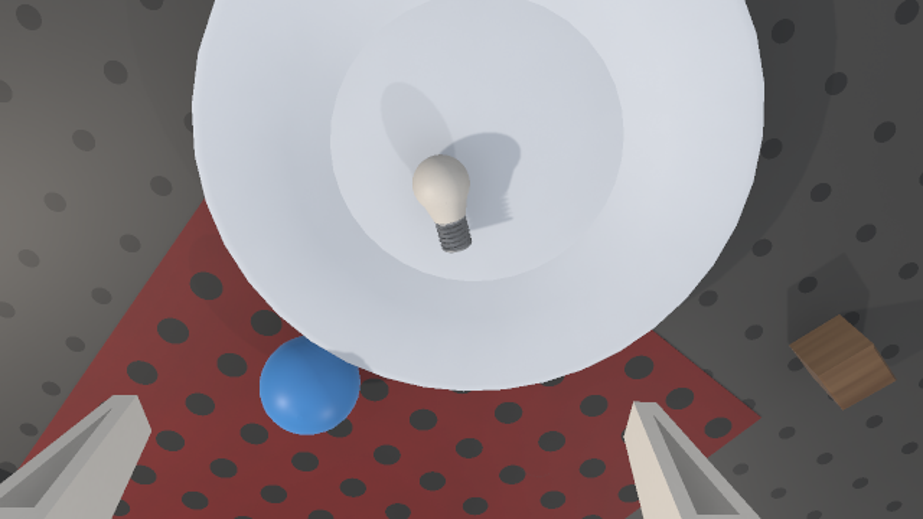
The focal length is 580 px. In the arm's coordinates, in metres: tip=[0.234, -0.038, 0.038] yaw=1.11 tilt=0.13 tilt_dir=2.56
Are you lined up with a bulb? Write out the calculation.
Bulb: pixel (444, 198)
Spot straight below the gripper: (417, 189)
Gap right in the image ≈ 0.010 m
Gap up in the image ≈ -0.002 m
Image right, in the arm's axes = (cos(yaw), sin(yaw)) = (cos(1.11), sin(1.11)) = (0.445, 0.896)
Image up, in the arm's axes = (-sin(yaw), cos(yaw)) = (-0.896, 0.445)
Move = gap right * image right + gap up * image up = 0.010 * (0.445, 0.896) + (-0.002) * (-0.896, 0.445) = (0.006, 0.008) m
New position = tip + move = (0.234, -0.038) + (0.006, 0.008) = (0.240, -0.030) m
Length of the move = sqrt(0.006^2 + 0.008^2) = 0.010 m
Lined up (within 0.02 m)? 0.010 < 0.02, so yes
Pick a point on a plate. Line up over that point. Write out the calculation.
Plate: pixel (544, 137)
Spot straight below the gripper: (417, 189)
Gap right in the image ≈ 0.045 m
Gap up in the image ≈ 0.015 m
Image right, in the arm's axes = (cos(yaw), sin(yaw)) = (cos(1.11), sin(1.11)) = (0.445, 0.896)
Image up, in the arm's axes = (-sin(yaw), cos(yaw)) = (-0.896, 0.445)
Move = gap right * image right + gap up * image up = 0.045 * (0.445, 0.896) + 0.015 * (-0.896, 0.445) = (0.007, 0.047) m
New position = tip + move = (0.234, -0.038) + (0.007, 0.047) = (0.241, 0.009) m
Length of the move = sqrt(0.007^2 + 0.047^2) = 0.048 m
Lined up before moving (within 0.02 m)? 0.048 >= 0.02, so no
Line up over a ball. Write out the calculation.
Ball: pixel (307, 387)
Spot straight below the gripper: (417, 189)
Gap right in the image ≈ -0.040 m
Gap up in the image ≈ -0.074 m
Image right, in the arm's axes = (cos(yaw), sin(yaw)) = (cos(1.11), sin(1.11)) = (0.445, 0.896)
Image up, in the arm's axes = (-sin(yaw), cos(yaw)) = (-0.896, 0.445)
Move = gap right * image right + gap up * image up = -0.040 * (0.445, 0.896) + (-0.074) * (-0.896, 0.445) = (0.049, -0.069) m
New position = tip + move = (0.234, -0.038) + (0.049, -0.069) = (0.283, -0.107) m
Length of the move = sqrt(0.049^2 + (-0.069)^2) = 0.085 m
Lined up before moving (within 0.02 m)? 0.085 >= 0.02, so no
